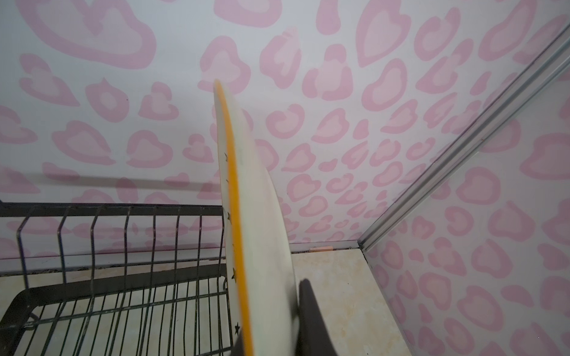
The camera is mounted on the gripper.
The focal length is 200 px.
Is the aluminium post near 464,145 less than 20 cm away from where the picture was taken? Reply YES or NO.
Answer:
NO
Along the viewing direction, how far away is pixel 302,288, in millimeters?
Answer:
That's 85 mm.
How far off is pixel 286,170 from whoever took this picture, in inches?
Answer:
About 14.7 in.
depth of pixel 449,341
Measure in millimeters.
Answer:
445 mm, roughly.
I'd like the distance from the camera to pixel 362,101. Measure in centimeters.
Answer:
Estimated at 31.6 cm.
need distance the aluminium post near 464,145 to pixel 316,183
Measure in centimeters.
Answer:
I'd say 30.4 cm.
